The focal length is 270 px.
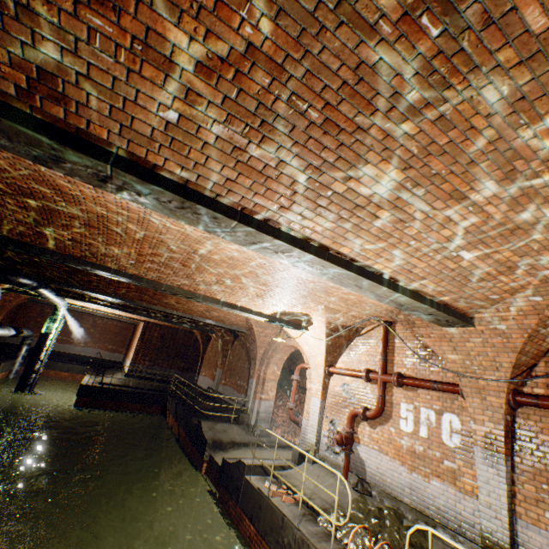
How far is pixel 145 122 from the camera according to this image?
2.21m

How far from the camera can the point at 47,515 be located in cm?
1243

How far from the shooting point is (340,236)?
10.7 feet

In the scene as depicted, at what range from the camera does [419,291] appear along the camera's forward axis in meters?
4.29

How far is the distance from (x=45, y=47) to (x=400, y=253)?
374 centimetres

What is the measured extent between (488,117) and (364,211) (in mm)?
1200

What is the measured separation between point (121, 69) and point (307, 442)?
10.0 metres

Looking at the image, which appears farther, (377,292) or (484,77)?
(377,292)

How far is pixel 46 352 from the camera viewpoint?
55.7 feet

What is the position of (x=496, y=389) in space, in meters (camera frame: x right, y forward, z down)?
(4.07, 5.04, 2.12)

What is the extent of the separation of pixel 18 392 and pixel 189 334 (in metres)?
10.3

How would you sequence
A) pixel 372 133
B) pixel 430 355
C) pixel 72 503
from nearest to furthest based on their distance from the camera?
pixel 372 133 → pixel 430 355 → pixel 72 503

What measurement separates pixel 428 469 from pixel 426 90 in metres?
7.14

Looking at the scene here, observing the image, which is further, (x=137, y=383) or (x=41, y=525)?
(x=137, y=383)

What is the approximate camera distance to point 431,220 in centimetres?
291

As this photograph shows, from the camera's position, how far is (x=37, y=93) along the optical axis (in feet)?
6.80

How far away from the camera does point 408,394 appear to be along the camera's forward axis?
6773mm

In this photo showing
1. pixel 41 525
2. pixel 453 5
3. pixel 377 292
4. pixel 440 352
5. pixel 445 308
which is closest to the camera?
pixel 453 5

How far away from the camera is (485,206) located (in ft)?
8.72

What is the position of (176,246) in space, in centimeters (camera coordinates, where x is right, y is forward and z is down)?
(-194, 543, -55)

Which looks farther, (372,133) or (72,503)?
(72,503)

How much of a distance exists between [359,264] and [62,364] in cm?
2854

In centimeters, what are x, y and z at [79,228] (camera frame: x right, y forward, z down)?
(-381, 536, -90)
